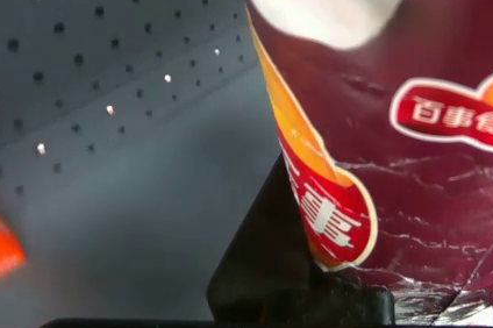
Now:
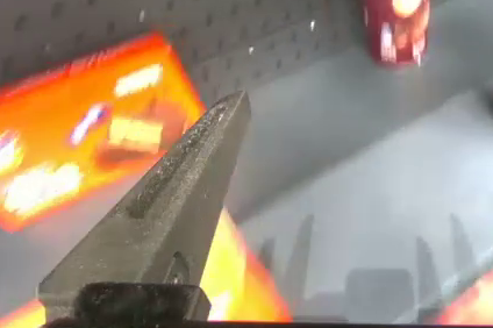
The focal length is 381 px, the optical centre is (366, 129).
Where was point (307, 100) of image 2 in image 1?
[175, 183]
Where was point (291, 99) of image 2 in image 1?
[151, 184]
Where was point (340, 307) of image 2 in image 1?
out of view
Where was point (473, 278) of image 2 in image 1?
out of view
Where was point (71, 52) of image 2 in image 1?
out of view
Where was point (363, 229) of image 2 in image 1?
out of view
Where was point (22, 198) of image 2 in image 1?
out of view
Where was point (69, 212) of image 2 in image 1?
out of view
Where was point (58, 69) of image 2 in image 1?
out of view
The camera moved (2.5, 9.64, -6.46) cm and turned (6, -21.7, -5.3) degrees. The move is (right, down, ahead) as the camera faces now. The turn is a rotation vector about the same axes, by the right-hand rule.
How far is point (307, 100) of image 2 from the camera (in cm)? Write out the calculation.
Match in image 1: (175, 183)
Lens distortion: small
Without the rotation = (175, 183) rotated by (-6, 21.7, 5.3) degrees = (326, 207)
Shift in y = 207 − 100 = 107 px
Pixels from centre = 207 − 129 = 78 px
Depth = (focal length × move down − pixels from centre × move ahead) / shift = (381 × 9.64 − 78 × (-6.46)) / 107 = (3672.84 − (-503.88)) / 107 = 4176.72 / 107 = 39.0 cm
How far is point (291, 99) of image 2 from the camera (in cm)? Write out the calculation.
Match in image 1: (151, 184)
Lens distortion: small
Without the rotation = (151, 184) rotated by (-6, 21.7, 5.3) degrees = (307, 204)
Shift in y = 204 − 99 = 105 px
Pixels from centre = 204 − 129 = 75 px
Depth = (focal length × move down − pixels from centre × move ahead) / shift = (381 × 9.64 − 75 × (-6.46)) / 105 = (3672.84 − (-484.5)) / 105 = 4157.34 / 105 = 39.6 cm
